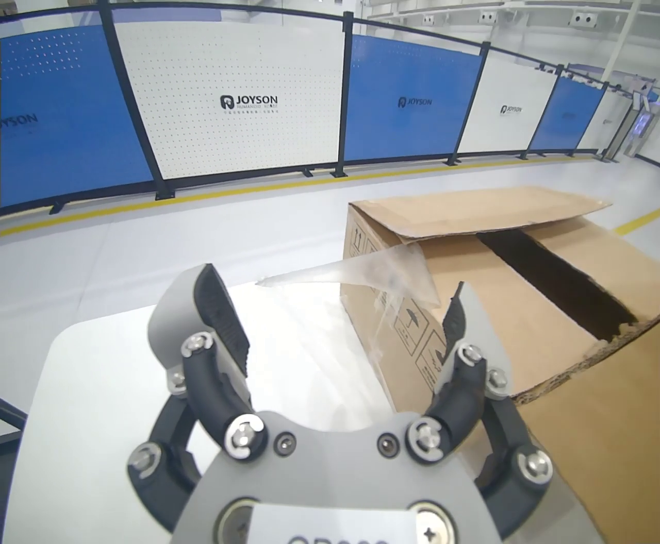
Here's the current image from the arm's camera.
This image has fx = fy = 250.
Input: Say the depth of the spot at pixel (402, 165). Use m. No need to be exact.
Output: 2.6 metres.
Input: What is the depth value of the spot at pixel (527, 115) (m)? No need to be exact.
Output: 2.7 metres.
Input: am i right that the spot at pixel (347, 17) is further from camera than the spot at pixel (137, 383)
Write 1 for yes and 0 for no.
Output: 1
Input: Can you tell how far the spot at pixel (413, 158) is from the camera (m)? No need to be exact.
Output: 2.5 metres.
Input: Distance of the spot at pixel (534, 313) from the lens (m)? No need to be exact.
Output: 0.2 metres.
